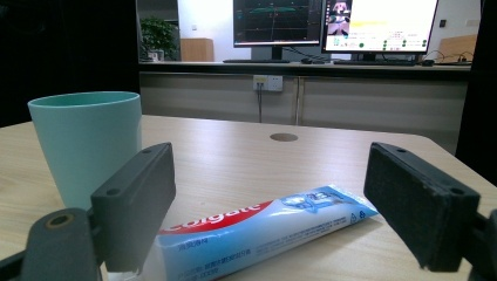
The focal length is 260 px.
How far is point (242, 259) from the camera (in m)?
0.158
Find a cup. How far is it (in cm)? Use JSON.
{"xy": [87, 123], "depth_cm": 19.4}
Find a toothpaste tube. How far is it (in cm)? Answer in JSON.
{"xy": [208, 247], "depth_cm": 14.9}
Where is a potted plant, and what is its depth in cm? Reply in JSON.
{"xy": [157, 29], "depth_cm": 226.8}
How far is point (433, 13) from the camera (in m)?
1.366
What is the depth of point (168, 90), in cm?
163.6
